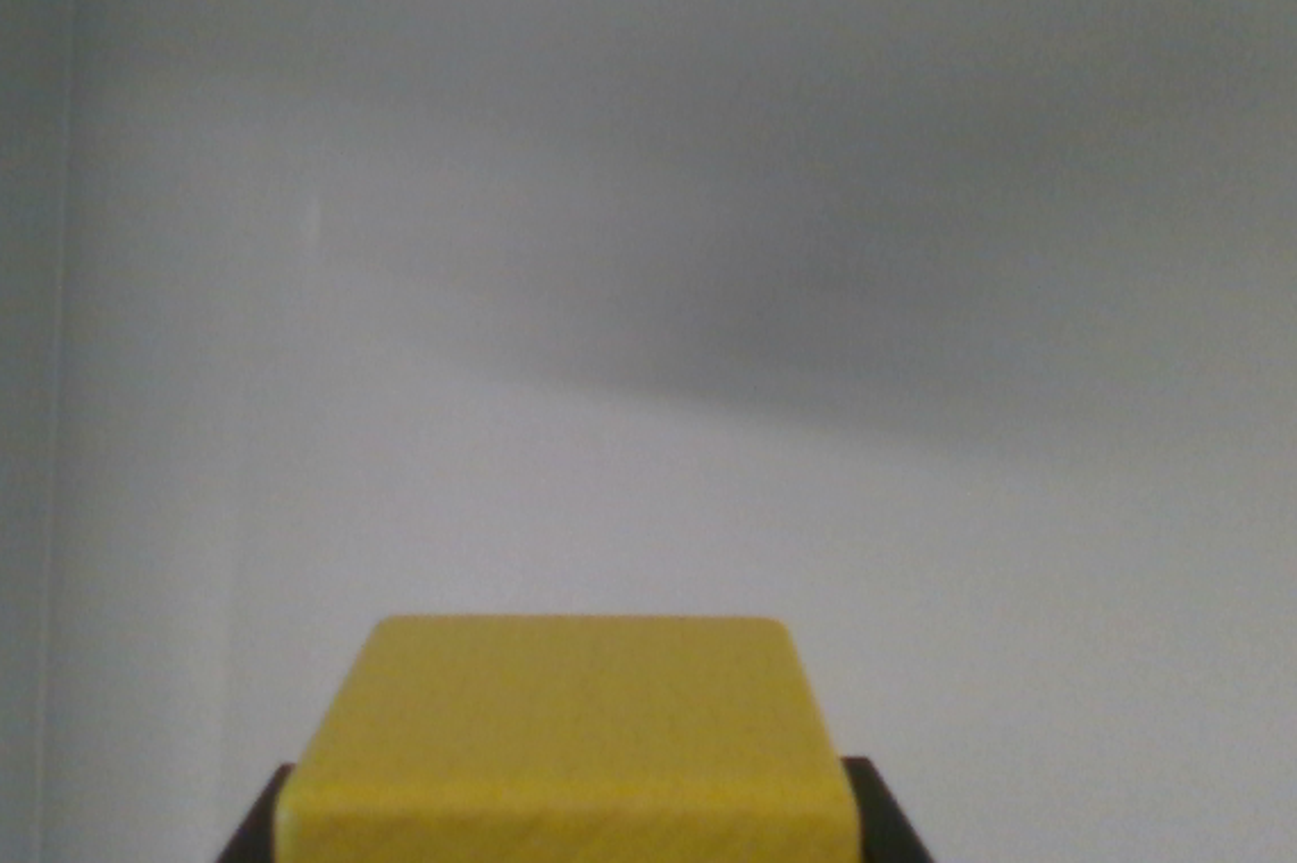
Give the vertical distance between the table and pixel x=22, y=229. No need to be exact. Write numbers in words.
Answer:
three centimetres
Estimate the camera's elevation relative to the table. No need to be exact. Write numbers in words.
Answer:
twenty-four centimetres
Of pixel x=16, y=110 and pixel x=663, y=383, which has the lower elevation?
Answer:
pixel x=663, y=383
